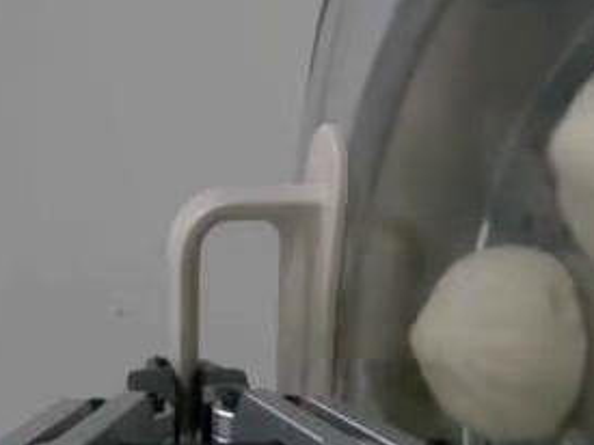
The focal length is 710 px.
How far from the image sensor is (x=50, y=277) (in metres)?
0.511

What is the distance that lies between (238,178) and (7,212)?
0.175 metres

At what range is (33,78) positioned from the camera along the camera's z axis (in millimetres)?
491

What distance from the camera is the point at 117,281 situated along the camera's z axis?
0.523 meters

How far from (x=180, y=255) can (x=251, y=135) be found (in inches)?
12.58

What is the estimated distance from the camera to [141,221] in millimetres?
522

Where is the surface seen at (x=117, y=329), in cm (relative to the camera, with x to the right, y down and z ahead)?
(-13.7, 8.2, 52.8)

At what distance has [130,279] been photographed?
1.723 ft

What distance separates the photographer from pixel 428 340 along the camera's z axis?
1.004ft

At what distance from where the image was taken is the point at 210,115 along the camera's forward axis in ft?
1.720

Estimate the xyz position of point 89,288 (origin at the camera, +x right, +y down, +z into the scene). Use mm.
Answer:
(-157, 50, 519)

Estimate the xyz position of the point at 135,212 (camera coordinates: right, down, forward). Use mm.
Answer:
(-122, -7, 520)

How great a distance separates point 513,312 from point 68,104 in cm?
34.5

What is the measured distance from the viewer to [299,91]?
53.7 cm

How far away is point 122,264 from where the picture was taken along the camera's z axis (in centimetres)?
52.2
